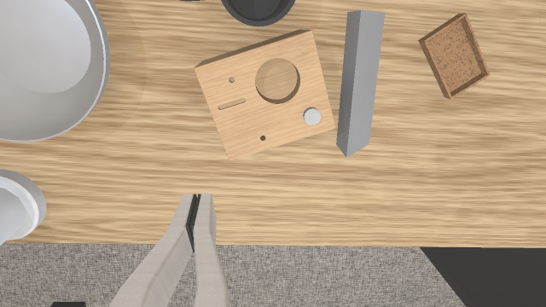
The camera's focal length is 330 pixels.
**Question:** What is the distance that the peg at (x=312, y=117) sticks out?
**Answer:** 0.3 in

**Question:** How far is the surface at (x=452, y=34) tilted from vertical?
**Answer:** 90 deg

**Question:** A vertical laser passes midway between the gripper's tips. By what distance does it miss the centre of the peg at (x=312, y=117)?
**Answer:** 3.3 in

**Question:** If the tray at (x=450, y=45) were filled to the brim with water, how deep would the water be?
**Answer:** 0.5 in

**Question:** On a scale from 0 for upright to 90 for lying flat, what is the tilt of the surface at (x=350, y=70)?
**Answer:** 0 deg

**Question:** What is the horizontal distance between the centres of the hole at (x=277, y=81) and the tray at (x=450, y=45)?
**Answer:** 8.4 in

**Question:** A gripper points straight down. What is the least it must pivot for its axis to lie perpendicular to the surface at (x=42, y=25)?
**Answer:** 0 deg

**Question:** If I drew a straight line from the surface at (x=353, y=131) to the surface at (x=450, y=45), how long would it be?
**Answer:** 6.0 in

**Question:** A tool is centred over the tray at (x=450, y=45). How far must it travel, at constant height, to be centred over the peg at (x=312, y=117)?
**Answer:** 7.3 in

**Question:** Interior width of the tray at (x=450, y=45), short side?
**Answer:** 1.8 in

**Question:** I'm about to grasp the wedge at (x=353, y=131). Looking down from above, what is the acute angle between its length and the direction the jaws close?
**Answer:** 89 deg

